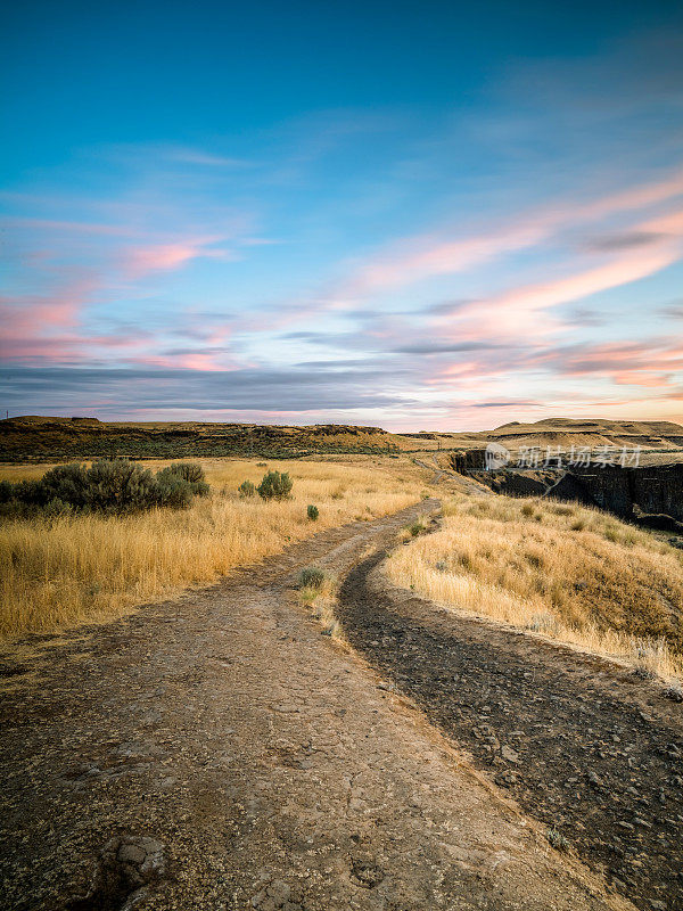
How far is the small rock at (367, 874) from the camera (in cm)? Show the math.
Opposite edges: (350, 873), (383, 873)
Physical size ≈ 18.7 cm
Apparent size = 383 − 350 = 33 px
Focal length ≈ 450 px
Depth = focal length × physical size ÷ apparent size = 450 × 18.7 ÷ 33 = 255.0 cm
